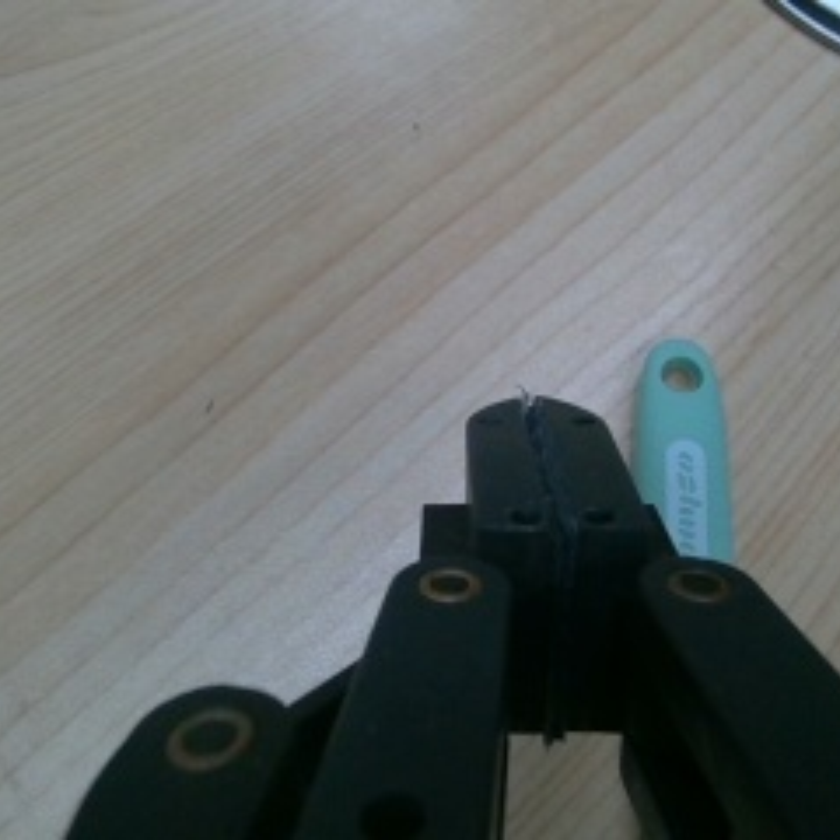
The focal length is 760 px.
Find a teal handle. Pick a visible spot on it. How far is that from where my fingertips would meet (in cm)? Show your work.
Where the fingertips would meet: at (520, 463), depth: about 11.2 cm
Teal handle: at (680, 407), depth: about 14.1 cm
Forward = object depth - fingertip depth = 14.1 - 11.2 = 2.9 cm
Right of the fingertips: about 3.3 cm
Down from the fingertips: about -0.9 cm
Total distance = sqrt(forward^2 + right^2 + down^2) = sqrt(2.9^2 + 3.3^2 + (-0.9)^2) = 4.5 cm
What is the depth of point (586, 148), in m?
0.17
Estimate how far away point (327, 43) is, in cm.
18.5
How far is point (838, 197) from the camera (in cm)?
16.5
